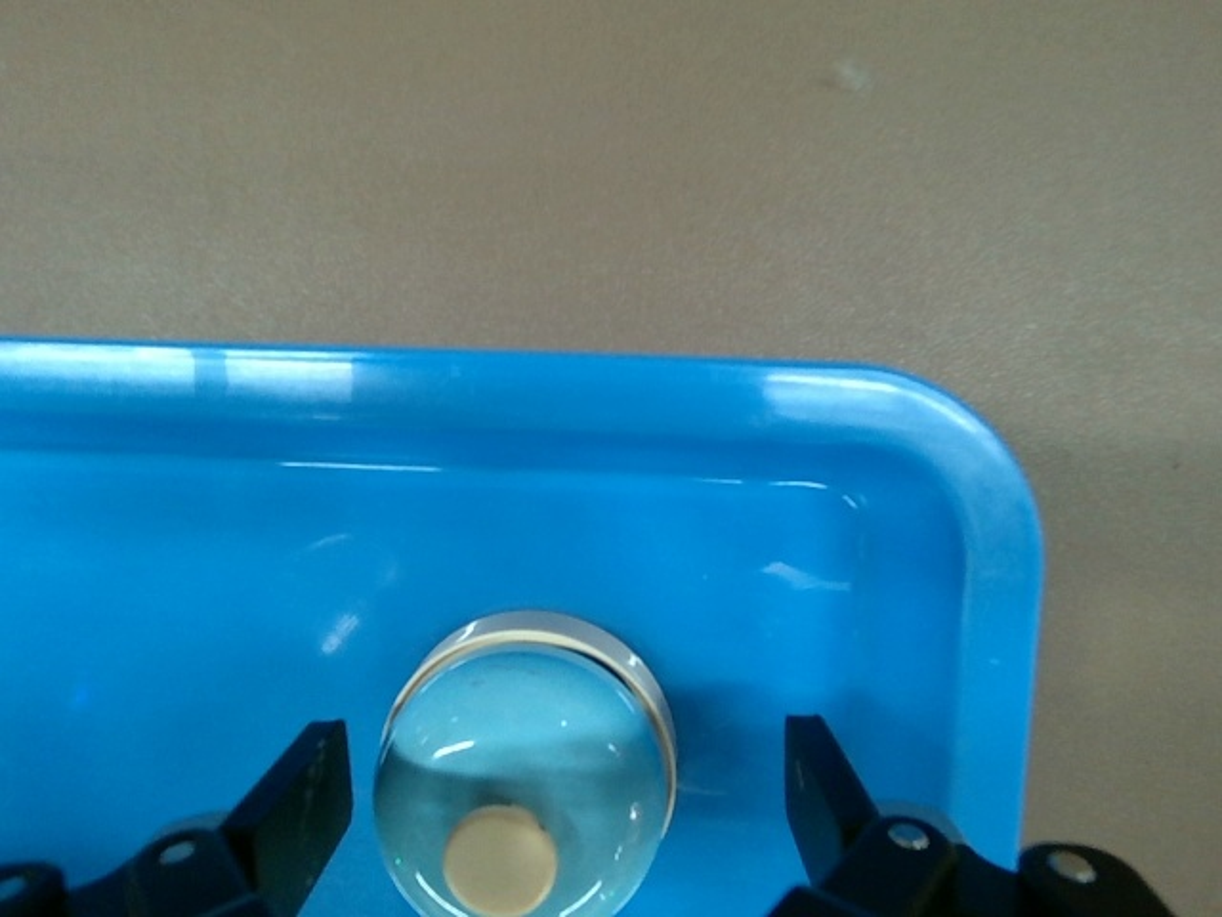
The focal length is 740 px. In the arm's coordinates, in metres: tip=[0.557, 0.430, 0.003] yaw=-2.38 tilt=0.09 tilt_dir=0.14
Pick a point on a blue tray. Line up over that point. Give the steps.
Blue tray: at (243, 530)
Spot straight below the gripper: (567, 730)
Error right in the picture ≈ -0.072 m
Error up in the picture ≈ 0.045 m
Picture right, in the arm's axes = (cos(yaw), sin(yaw)) = (cos(-2.38), sin(-2.38)) = (-0.724, -0.690)
Picture up, in the arm's axes = (-sin(yaw), cos(yaw)) = (0.690, -0.724)
Move = error right × picture right + error up × picture up = -0.072 × (-0.724, -0.690) + 0.045 × (0.690, -0.724) = (0.083, 0.017) m
Goal = tip + move = (0.557, 0.430) + (0.083, 0.017) = (0.640, 0.447) m
Distance to move = √(0.083² + 0.017²) = 0.085 m
Lined up before moving (within 0.02 m)? 0.085 ≥ 0.02, so no
